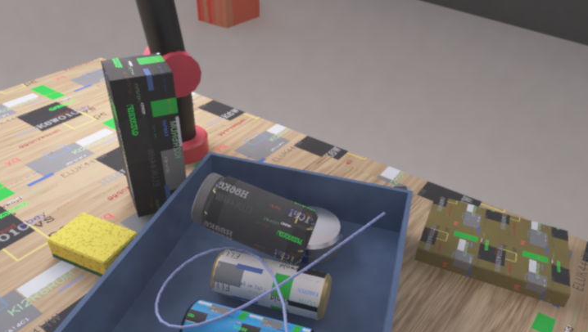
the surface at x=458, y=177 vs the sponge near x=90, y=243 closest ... sponge near x=90, y=243
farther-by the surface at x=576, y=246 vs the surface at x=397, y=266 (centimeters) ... 14.3
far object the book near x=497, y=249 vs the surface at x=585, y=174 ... surface at x=585, y=174
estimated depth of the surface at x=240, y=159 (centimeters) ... 68.5
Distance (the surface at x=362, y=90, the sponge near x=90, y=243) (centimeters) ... 225.2
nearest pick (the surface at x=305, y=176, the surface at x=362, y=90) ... surface at x=305, y=176
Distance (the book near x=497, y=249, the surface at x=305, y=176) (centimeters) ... 27.6
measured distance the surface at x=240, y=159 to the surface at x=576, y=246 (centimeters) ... 49.5
